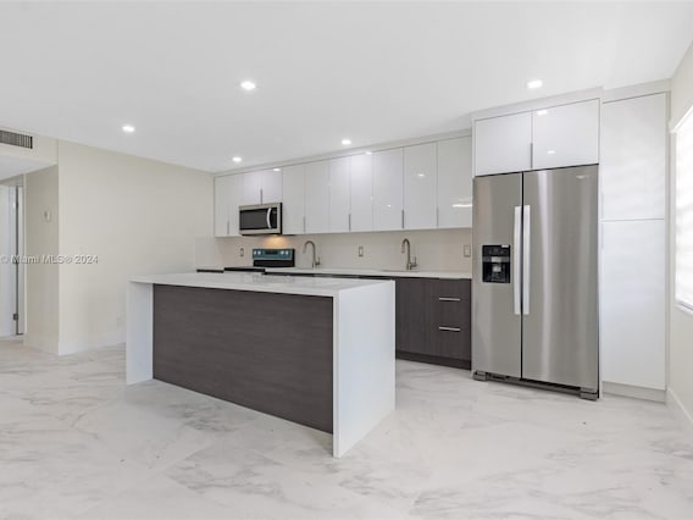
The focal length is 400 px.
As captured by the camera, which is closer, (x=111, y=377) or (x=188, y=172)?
(x=111, y=377)

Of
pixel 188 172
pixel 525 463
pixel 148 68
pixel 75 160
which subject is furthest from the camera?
pixel 188 172

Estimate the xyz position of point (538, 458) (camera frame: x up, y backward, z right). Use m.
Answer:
(-1.05, -2.15, 1.01)

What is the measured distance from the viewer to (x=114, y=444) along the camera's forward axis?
2.21 m

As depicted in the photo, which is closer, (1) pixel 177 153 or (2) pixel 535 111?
(2) pixel 535 111

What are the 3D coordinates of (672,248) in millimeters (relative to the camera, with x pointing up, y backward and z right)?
(81, -2889, 2277)

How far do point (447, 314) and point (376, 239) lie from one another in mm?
1443

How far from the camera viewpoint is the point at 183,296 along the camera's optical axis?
3.19 m

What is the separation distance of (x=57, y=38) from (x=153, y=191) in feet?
10.00

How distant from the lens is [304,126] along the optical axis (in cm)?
386

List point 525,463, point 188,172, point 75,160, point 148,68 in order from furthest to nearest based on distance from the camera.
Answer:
point 188,172, point 75,160, point 148,68, point 525,463

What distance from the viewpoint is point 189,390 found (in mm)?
3135

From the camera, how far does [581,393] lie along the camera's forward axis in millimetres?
3092

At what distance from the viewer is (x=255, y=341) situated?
107 inches

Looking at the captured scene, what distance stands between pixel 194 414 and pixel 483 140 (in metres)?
3.13

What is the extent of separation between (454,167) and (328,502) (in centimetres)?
330

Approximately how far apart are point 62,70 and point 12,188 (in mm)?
3654

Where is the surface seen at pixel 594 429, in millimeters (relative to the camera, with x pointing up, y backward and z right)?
(-1047, -2540, 1533)

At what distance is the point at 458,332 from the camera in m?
3.80

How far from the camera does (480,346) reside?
138 inches

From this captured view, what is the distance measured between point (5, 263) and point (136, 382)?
11.5 ft

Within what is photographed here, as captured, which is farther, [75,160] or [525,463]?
[75,160]

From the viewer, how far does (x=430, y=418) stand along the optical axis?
2.67 m
